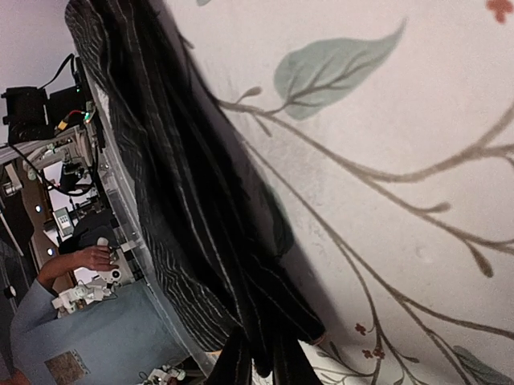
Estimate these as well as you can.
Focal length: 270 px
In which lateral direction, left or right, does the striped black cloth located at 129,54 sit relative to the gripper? left
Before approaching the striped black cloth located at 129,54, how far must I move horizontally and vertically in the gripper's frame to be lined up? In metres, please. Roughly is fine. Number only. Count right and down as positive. -0.05, -0.10
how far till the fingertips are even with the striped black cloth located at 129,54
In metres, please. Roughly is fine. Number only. 0.05
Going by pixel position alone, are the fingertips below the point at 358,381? no
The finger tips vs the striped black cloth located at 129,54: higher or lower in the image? lower
